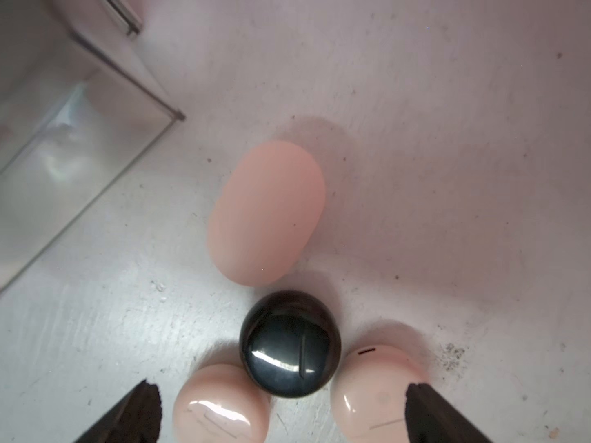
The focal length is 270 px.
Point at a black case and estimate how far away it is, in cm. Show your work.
Location: (290, 344)
Endpoints: (242, 362), (336, 327)
Apparent size = sqrt((336 - 242)**2 + (362 - 327)**2) = 100 px
True size ~ 4.8 cm
Depth = focal length * true size / apparent size = 270 * 4.8 / 100 = 13.0 cm
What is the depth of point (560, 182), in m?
0.130
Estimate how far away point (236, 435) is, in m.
0.136
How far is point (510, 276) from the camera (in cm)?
13.6
